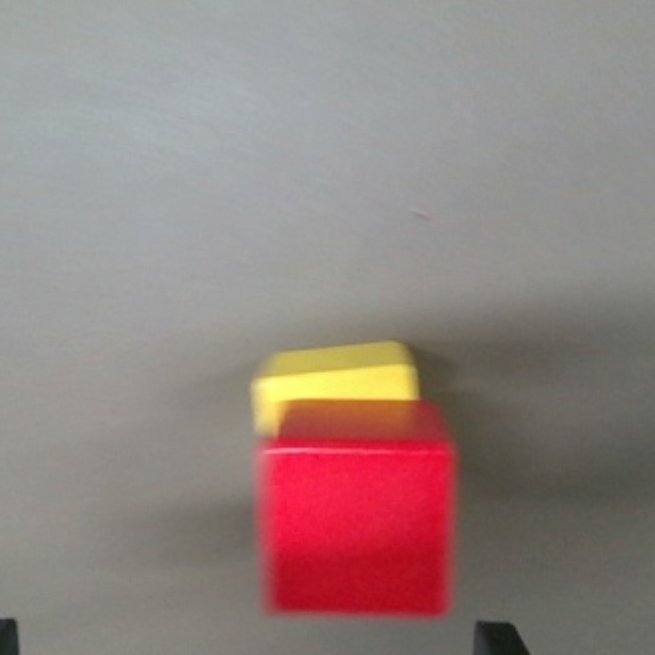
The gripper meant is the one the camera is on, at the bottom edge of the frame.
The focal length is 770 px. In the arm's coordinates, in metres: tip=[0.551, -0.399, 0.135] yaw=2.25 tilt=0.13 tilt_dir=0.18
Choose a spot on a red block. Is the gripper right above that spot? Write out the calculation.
Red block: pixel (357, 522)
Where the gripper would land: (271, 532)
Offset right in the picture ≈ 0.023 m
Offset up in the picture ≈ 0.003 m
Picture right, in the arm's axes = (cos(yaw), sin(yaw)) = (cos(2.25), sin(2.25)) = (-0.628, 0.778)
Picture up, in the arm's axes = (-sin(yaw), cos(yaw)) = (-0.778, -0.628)
Move = offset right * picture right + offset up * picture up = 0.023 * (-0.628, 0.778) + 0.003 * (-0.778, -0.628) = (-0.017, 0.016) m
Goal = tip + move = (0.551, -0.399) + (-0.017, 0.016) = (0.534, -0.383) m
Length of the move = sqrt((-0.017)^2 + 0.016^2) = 0.023 m
Lined up (within 0.02 m)? 0.023 >= 0.02, so no
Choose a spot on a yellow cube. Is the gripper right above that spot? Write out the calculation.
Yellow cube: pixel (341, 381)
Where the gripper would land: (271, 532)
Offset right in the picture ≈ 0.019 m
Offset up in the picture ≈ 0.030 m
Picture right, in the arm's axes = (cos(yaw), sin(yaw)) = (cos(2.25), sin(2.25)) = (-0.628, 0.778)
Picture up, in the arm's axes = (-sin(yaw), cos(yaw)) = (-0.778, -0.628)
Move = offset right * picture right + offset up * picture up = 0.019 * (-0.628, 0.778) + 0.030 * (-0.778, -0.628) = (-0.035, -0.004) m
Goal = tip + move = (0.551, -0.399) + (-0.035, -0.004) = (0.516, -0.403) m
Length of the move = sqrt((-0.035)^2 + (-0.004)^2) = 0.035 m
Lined up (within 0.02 m)? 0.035 >= 0.02, so no
